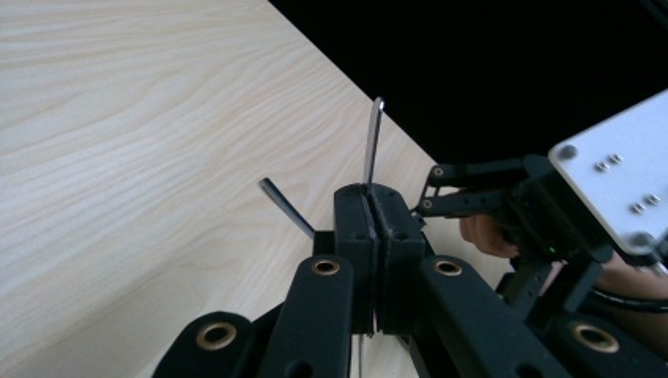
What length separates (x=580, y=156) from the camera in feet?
0.49

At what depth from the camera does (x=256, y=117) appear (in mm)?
293

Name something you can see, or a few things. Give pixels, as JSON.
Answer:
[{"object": "thin metal handle", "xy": [372, 142]}]

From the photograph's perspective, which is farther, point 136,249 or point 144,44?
point 144,44

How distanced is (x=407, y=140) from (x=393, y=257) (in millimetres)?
375

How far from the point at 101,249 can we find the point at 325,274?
5.88 inches

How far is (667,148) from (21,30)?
348mm

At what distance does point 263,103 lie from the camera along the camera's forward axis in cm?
31.0

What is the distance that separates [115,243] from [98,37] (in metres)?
0.16

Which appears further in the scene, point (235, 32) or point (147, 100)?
point (235, 32)

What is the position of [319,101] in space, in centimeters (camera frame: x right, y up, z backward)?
(-1.6, 9.4, -36.8)

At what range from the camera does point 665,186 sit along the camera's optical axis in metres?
0.14

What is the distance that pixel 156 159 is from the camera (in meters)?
0.21

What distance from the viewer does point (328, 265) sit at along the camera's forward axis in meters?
0.07

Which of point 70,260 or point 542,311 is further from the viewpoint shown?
point 542,311

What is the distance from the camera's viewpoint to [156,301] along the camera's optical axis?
167 mm

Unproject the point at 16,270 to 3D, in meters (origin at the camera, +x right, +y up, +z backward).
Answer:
(-0.134, -0.034, -0.144)

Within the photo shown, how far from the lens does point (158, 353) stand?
15.5cm
